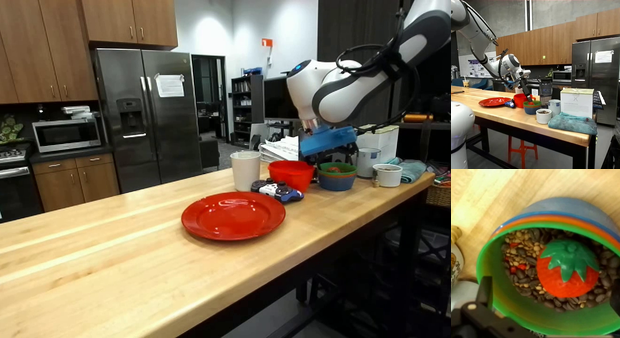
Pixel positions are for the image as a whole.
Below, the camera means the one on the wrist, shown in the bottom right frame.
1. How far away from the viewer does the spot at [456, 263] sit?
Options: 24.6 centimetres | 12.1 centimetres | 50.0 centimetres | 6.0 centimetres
24.6 centimetres
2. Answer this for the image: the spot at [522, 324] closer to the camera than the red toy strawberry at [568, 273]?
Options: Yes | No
No
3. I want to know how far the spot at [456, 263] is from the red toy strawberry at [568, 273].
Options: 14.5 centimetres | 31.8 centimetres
14.5 centimetres
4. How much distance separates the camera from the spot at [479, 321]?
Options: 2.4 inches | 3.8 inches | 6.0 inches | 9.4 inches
3.8 inches
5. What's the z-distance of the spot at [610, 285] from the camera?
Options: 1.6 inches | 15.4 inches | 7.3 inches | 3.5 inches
7.3 inches
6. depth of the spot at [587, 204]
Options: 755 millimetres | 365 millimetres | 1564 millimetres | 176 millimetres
176 millimetres
